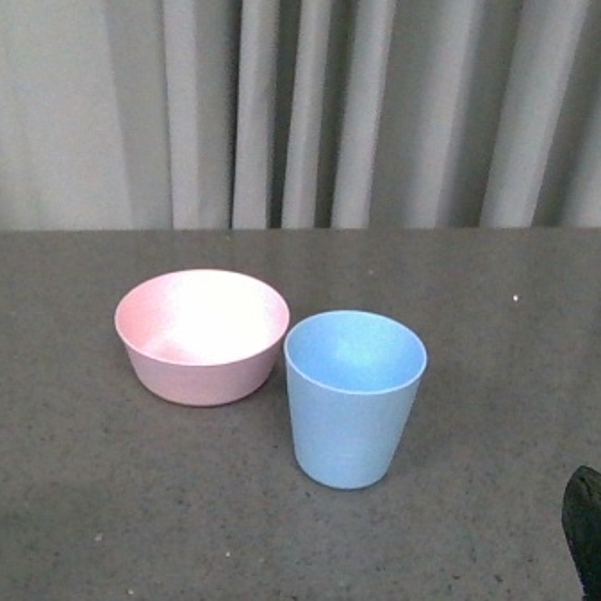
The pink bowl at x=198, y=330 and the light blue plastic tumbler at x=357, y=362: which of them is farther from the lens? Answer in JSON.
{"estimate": "pink bowl"}

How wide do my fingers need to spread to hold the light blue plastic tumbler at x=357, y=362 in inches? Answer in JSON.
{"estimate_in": 2.6}

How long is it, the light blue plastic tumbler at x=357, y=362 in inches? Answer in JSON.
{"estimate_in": 4.0}

